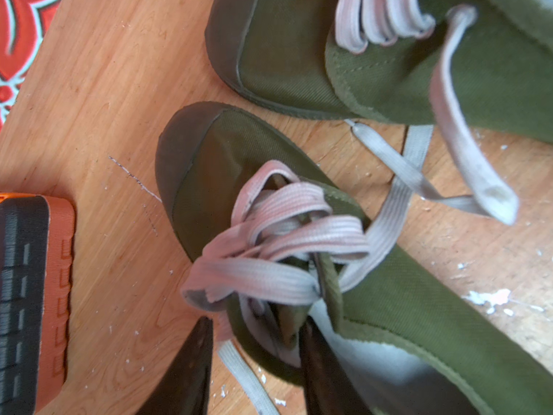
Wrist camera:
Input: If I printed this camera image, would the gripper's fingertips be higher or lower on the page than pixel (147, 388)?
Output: higher
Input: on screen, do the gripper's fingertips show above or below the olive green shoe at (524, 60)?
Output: below
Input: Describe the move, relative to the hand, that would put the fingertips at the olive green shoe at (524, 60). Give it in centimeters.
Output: right: 8.3 / up: 8.7 / forward: 2.1
